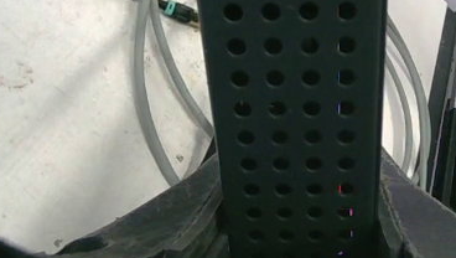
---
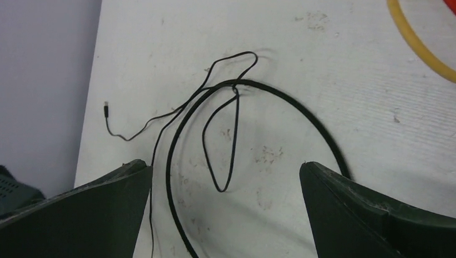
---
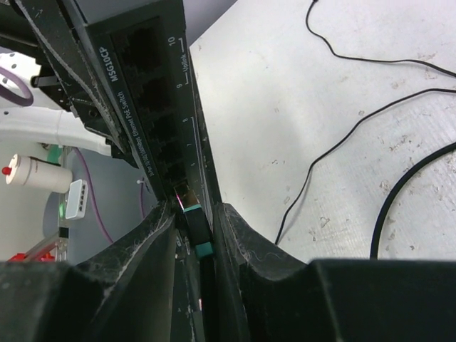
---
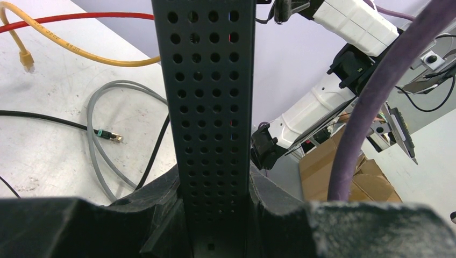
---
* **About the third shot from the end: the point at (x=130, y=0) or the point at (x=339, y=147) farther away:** point at (x=130, y=0)
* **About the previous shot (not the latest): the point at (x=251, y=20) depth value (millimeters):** 573
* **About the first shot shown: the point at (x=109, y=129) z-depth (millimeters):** 361
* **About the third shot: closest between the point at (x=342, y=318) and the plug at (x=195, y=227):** point at (x=342, y=318)
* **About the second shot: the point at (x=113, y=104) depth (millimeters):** 588
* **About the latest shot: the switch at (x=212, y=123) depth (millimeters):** 80
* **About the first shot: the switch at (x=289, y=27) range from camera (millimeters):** 78
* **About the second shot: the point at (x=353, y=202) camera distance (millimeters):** 87
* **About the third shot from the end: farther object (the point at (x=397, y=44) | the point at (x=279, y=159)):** point at (x=279, y=159)
